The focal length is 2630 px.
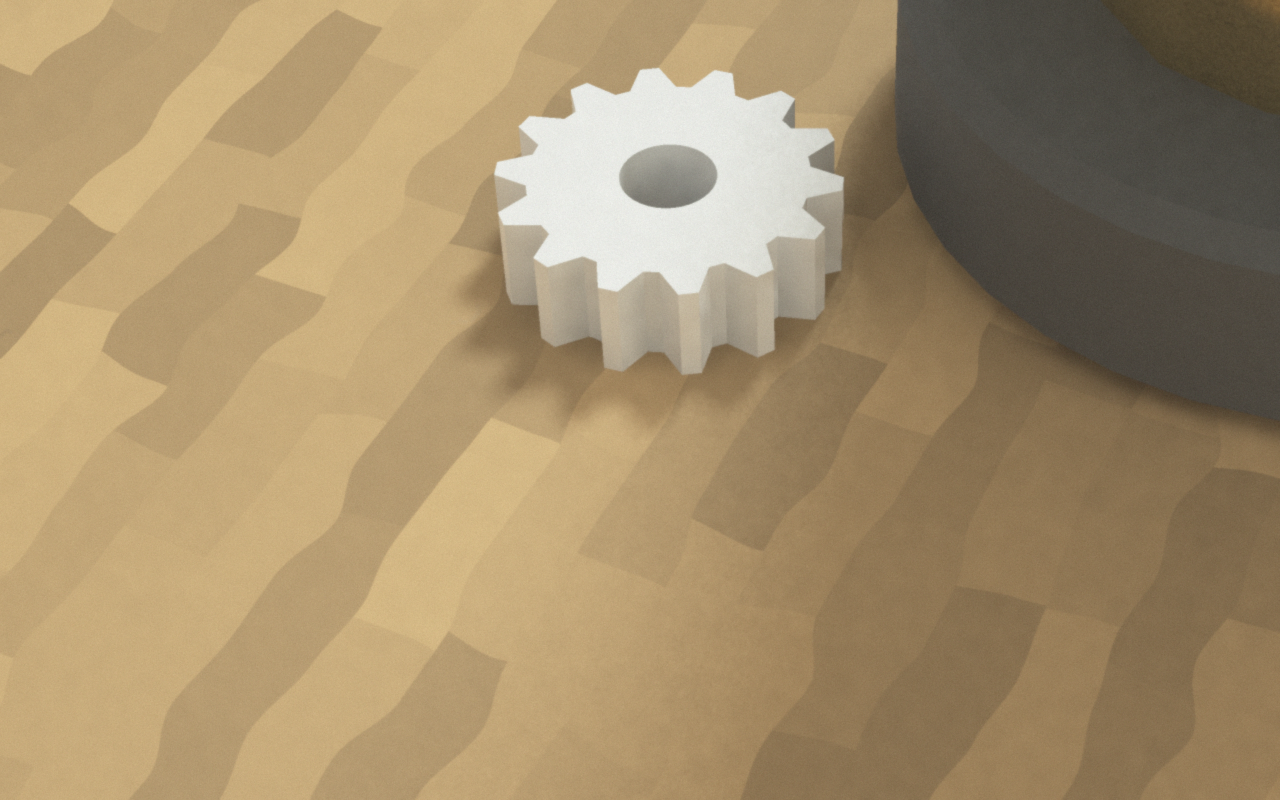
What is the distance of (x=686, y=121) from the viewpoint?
0.41 metres

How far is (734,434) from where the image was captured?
0.38 metres

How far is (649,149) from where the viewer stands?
1.324ft

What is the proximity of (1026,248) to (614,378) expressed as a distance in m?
0.06

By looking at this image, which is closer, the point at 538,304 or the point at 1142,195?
the point at 1142,195

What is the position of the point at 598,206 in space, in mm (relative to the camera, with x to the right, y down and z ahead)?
(-6, -29, 394)

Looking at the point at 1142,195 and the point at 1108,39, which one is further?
the point at 1108,39

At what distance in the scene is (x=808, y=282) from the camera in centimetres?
39.3

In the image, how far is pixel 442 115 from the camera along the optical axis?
437 mm

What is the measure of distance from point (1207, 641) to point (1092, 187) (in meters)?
0.07

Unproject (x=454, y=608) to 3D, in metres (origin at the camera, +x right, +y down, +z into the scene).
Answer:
(-0.025, 0.029, 0.361)

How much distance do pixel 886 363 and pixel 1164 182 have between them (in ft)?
0.17

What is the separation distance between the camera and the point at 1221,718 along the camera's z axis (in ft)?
1.12

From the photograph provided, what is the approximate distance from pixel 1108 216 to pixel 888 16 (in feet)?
0.32

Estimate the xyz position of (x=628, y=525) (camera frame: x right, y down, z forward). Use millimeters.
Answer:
(-2, 18, 370)

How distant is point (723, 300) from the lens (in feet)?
1.28

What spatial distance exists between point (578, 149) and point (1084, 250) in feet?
0.27

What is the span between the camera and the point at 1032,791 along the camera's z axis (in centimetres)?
33.5

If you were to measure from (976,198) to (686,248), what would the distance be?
4.3 centimetres

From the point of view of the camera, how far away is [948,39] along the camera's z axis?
388mm
